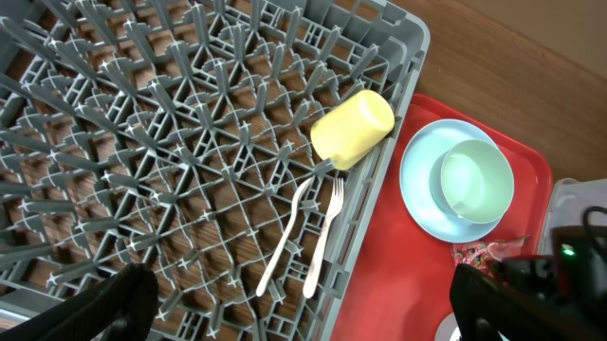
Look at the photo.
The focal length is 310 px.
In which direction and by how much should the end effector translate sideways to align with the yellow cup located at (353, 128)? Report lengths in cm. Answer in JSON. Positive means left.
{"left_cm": -5.6}
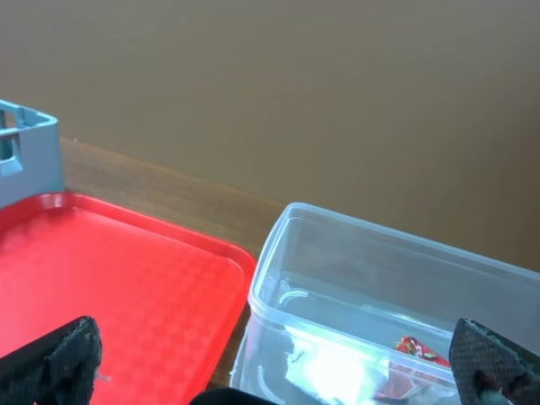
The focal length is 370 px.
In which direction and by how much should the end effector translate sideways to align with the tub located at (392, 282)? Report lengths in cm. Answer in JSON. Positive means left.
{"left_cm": -12.3}
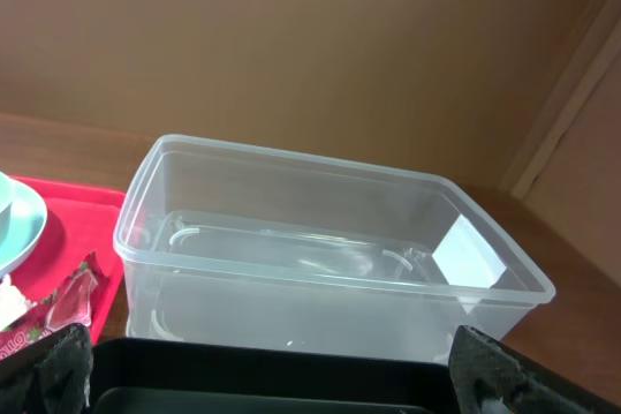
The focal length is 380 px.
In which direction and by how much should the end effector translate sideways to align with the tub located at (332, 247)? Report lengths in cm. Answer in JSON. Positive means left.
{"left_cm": -6.8}
